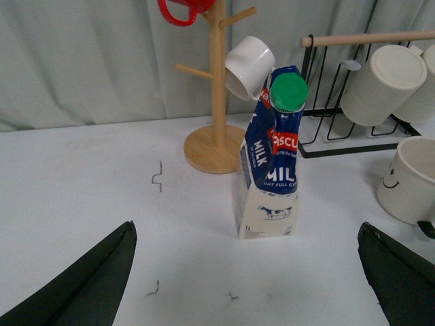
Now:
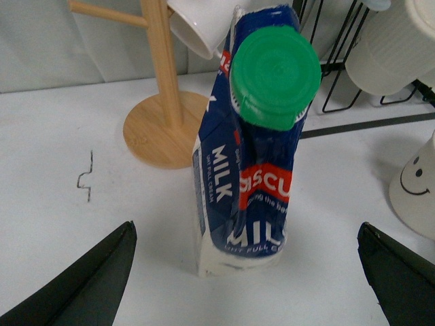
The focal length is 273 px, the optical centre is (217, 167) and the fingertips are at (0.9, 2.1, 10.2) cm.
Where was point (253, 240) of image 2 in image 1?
[279, 178]
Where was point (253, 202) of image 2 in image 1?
[279, 155]
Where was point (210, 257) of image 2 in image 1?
[252, 202]
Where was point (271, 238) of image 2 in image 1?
[289, 177]
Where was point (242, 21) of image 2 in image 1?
[275, 71]
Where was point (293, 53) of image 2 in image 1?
[296, 82]
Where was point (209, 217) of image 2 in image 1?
[253, 175]
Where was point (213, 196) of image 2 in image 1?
[255, 164]
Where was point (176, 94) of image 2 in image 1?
[224, 122]
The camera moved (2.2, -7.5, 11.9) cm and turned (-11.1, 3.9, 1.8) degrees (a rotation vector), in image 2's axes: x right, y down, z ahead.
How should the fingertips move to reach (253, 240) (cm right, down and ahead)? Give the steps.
Match in image 1: (279, 178)
Lens distortion: small
Corrected for the turn = (279, 178) rotated by (11.1, -3.9, -1.8) degrees = (260, 123)
Parallax in y = 123 − 240 = -117 px
Pixels from centre = 123 − 167 = -44 px
Depth = (focal length × move down − pixels from centre × move ahead) / parallax = (273 × (-7.5) − (-44) × 11.9) / (-117) = (-2047.5 − (-523.6)) / (-117) = -1523.9 / (-117) = 13.0 cm
Right of the camera = (x − centre x) × depth / focal length = (253 − 217) × 13.0 / 273 = 1.7 cm
Down from the camera = (y − centre y) × depth / focal length = (240 − 167) × 13.0 / 273 = 3.5 cm
From the fingertips = (right, down, depth) − fingertips = (1.7, 3.5, 13.0) − (0.9, 2.1, 10.2) = (0.8, 1.4, 2.8) cm
Would the fingertips close on that exact spot? no
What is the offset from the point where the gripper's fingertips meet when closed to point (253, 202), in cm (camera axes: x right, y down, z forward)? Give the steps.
Match in image 1: (279, 155)
Lens distortion: small
Corrected for the turn = (279, 155) rotated by (11.1, -3.9, -1.8) degrees = (260, 100)
Parallax in y = 100 − 202 = -102 px
Pixels from centre = 100 − 167 = -67 px
Depth = (focal length × move down − pixels from centre × move ahead) / parallax = (273 × (-7.5) − (-67) × 11.9) / (-102) = (-2047.5 − (-797.3)) / (-102) = -1250.2 / (-102) = 12.3 cm
Right of the camera = (x − centre x) × depth / focal length = (253 − 217) × 12.3 / 273 = 1.6 cm
Down from the camera = (y − centre y) × depth / focal length = (202 − 167) × 12.3 / 273 = 1.6 cm
From the fingertips = (right, down, depth) − fingertips = (1.6, 1.6, 12.3) − (0.9, 2.1, 10.2) = (0.7, -0.5, 2.1) cm
Would the fingertips close on that exact spot? no
